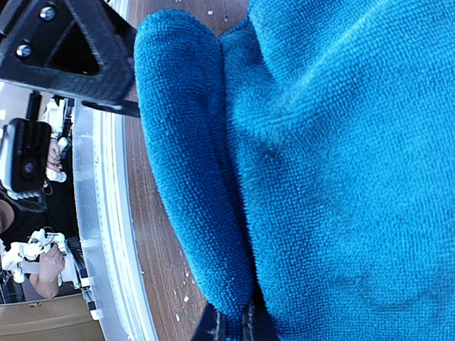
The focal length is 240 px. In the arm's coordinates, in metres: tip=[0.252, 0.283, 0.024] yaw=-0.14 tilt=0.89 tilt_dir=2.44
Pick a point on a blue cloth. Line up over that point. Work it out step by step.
Blue cloth: at (299, 129)
Where the gripper would land: (258, 286)
Error right in the picture: about 0.029 m
Error up in the picture: about 0.067 m
Picture right, in the arm's axes = (cos(yaw), sin(yaw)) = (cos(-0.14), sin(-0.14)) = (0.990, -0.140)
Picture up, in the arm's axes = (-sin(yaw), cos(yaw)) = (0.140, 0.990)
Move = error right * picture right + error up * picture up = 0.029 * (0.990, -0.140) + 0.067 * (0.140, 0.990) = (0.038, 0.062) m
New position = tip + move = (0.252, 0.283) + (0.038, 0.062) = (0.290, 0.345) m
Length of the move = sqrt(0.038^2 + 0.062^2) = 0.073 m
Lined up before the move (within 0.02 m)? 0.073 >= 0.02, so no
